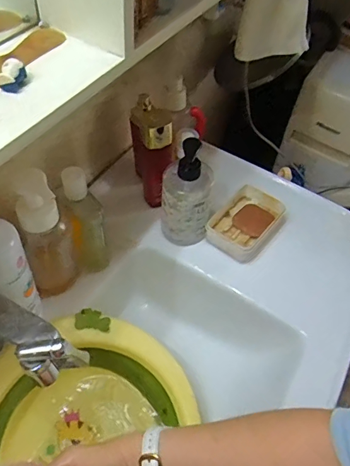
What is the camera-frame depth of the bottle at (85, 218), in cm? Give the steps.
Edges: (72, 166), (100, 270)
Physical size parallel to the image plane ~ 14.6 cm
Apparent size = sqrt((100 - 72)**2 + (270 - 166)**2) = 108 px
Focal length ~ 430 px
Depth = focal length * physical size / apparent size = 430 * 14.6 / 108 = 58.1 cm
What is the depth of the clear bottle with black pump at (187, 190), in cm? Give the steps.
Edges: (192, 136), (181, 246)
Physical size parallel to the image plane ~ 15.6 cm
Apparent size = sqrt((192 - 181)**2 + (246 - 136)**2) = 111 px
Depth = focal length * physical size / apparent size = 430 * 15.6 / 111 = 60.4 cm
